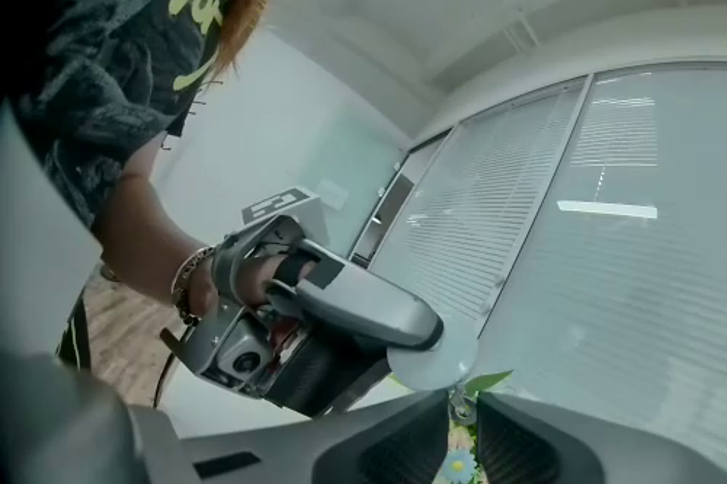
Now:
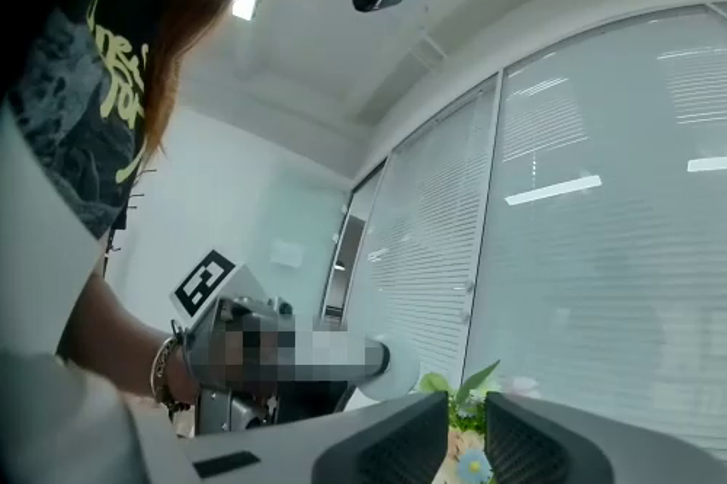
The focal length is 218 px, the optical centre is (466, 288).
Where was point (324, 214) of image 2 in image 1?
[376, 166]
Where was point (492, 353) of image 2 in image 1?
[501, 355]
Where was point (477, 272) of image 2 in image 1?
[511, 269]
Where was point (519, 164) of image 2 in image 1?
[585, 174]
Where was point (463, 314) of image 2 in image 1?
[484, 305]
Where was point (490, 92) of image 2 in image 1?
[575, 92]
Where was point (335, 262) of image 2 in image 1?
[374, 214]
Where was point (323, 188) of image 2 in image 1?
[382, 140]
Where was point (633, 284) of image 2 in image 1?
[658, 332]
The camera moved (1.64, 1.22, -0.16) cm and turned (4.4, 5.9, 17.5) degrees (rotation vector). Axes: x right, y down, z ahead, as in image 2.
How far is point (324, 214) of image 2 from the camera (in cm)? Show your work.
Match in image 1: (376, 166)
Lens distortion: too large to triangulate
Estimated depth ≈ 204.0 cm
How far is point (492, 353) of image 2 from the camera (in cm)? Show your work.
Match in image 1: (501, 355)
Lens distortion: small
With the camera's turn undone = (501, 355) rotated by (-4.4, -5.9, -17.5) degrees = (500, 362)
Parallax in y = 362 − 353 = 9 px, too small to triangulate
Estimated depth ≈ 57.4 cm
